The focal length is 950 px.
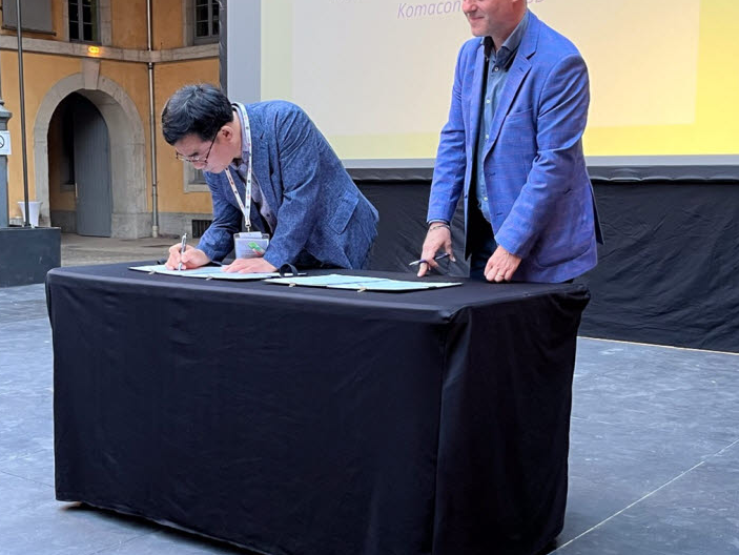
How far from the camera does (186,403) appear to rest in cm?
249

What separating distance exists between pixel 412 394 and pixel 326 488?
0.36 metres

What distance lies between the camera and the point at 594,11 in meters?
5.90

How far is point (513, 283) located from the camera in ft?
8.22

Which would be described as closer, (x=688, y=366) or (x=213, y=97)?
(x=213, y=97)

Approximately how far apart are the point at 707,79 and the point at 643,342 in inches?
64.6

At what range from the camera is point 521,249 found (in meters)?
2.49

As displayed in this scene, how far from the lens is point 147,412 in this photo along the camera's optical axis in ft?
8.48

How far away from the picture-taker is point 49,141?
18.5m

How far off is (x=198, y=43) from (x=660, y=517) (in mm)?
15082

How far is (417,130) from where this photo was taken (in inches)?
265

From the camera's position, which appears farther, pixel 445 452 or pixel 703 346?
pixel 703 346

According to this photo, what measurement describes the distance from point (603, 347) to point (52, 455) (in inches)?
141

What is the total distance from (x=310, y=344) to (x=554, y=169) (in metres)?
0.79

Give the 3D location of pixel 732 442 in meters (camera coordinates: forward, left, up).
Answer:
(3.67, -1.38, -0.63)

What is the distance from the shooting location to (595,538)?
264 cm

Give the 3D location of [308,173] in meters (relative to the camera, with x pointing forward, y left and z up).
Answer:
(2.75, 0.18, 0.30)

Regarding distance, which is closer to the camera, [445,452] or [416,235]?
[445,452]

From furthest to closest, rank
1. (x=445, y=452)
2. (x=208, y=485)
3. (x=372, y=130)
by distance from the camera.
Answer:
(x=372, y=130)
(x=208, y=485)
(x=445, y=452)

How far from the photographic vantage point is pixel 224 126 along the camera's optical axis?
2581 mm

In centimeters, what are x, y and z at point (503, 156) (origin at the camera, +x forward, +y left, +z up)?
(262, -36, 33)

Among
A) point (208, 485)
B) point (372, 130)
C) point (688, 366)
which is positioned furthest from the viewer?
point (372, 130)

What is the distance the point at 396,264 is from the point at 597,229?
14.9 feet
